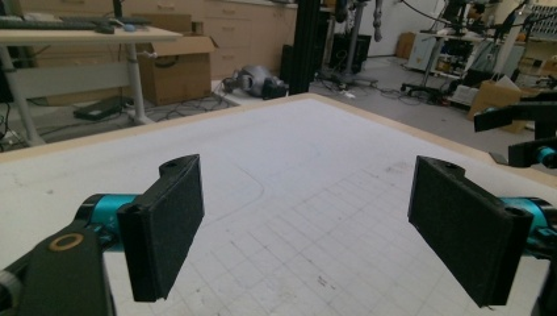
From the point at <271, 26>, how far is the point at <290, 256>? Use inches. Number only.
131

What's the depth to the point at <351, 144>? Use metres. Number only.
0.47

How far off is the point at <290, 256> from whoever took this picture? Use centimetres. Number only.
25

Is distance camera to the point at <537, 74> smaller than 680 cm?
Yes.

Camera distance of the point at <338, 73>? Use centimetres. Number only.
361

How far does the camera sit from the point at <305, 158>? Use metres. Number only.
0.41

